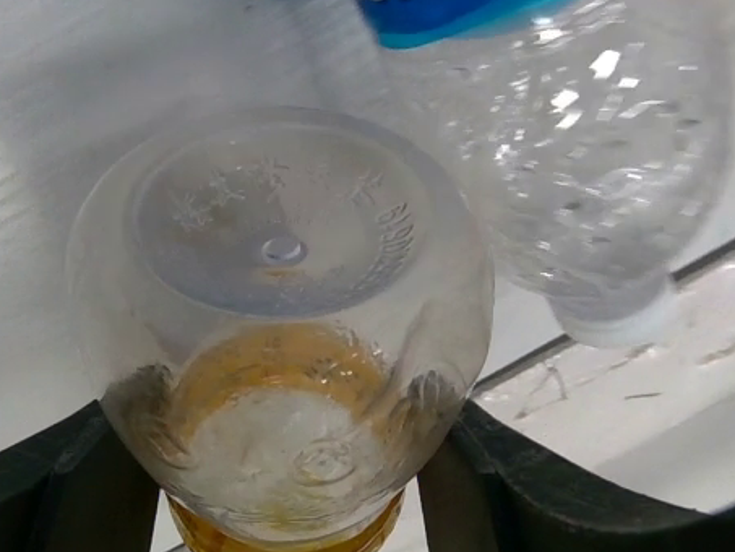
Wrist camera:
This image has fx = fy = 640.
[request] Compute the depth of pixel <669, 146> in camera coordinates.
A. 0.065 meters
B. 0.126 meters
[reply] B
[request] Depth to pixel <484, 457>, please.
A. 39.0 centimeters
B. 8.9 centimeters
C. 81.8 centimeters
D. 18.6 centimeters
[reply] B
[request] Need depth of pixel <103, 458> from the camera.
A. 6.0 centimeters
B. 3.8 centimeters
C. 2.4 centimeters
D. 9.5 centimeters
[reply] D
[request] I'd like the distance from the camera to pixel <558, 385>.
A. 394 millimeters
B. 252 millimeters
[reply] B
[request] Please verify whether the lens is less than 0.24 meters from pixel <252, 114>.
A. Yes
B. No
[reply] A
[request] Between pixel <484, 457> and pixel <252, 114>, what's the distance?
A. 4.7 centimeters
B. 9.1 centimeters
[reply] B
